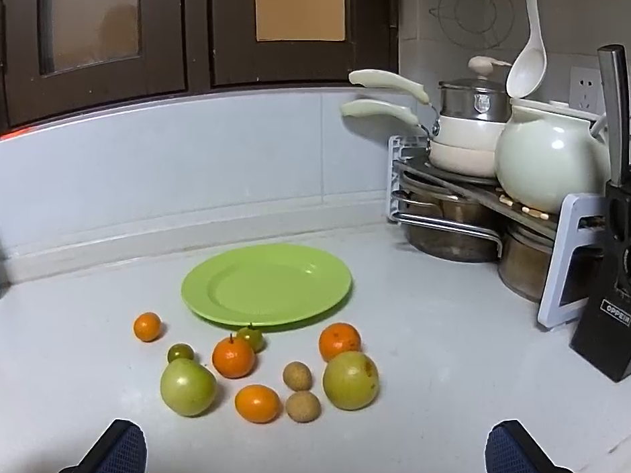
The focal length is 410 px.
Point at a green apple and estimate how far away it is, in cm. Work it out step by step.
Pixel: (188, 388)
Opposite edges: (164, 370), (211, 407)
Size in pixels = sqrt((211 - 164)^2 + (407 - 370)^2) = 60 px
True size: about 5.1 cm
Depth = focal length * true size / size in pixels = 410 * 5.1 / 60 = 34.9 cm
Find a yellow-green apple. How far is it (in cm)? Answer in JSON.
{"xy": [351, 382], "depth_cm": 33.4}
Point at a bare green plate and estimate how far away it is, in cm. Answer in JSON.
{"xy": [267, 286], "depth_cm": 54.5}
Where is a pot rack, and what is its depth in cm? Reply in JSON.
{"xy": [560, 268], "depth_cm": 39.3}
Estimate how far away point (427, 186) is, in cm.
58.9
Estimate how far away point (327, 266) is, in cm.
57.1
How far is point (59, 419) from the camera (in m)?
0.33
